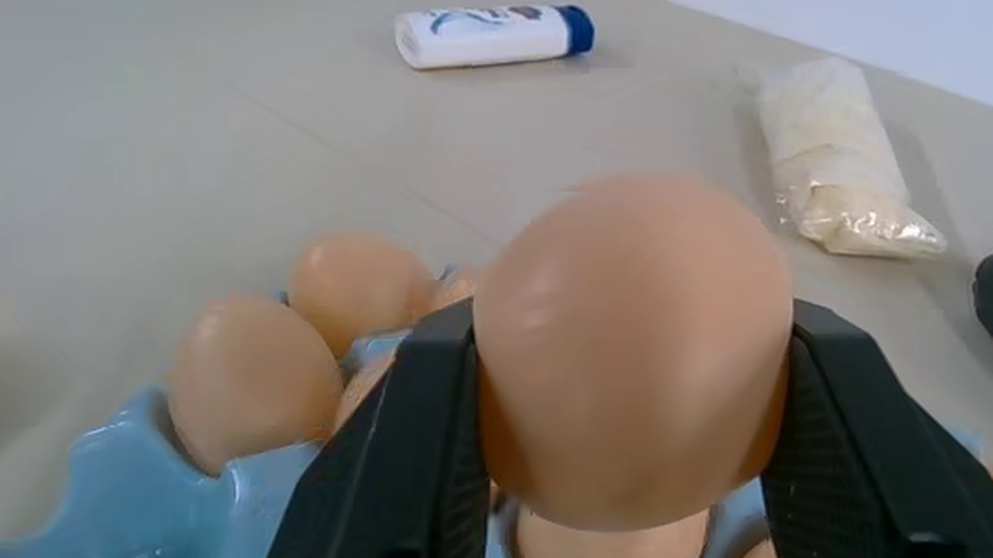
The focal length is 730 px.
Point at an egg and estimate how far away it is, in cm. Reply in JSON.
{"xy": [636, 312], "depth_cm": 7.3}
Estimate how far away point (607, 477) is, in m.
0.07
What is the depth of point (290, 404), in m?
0.18
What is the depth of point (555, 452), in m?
0.07
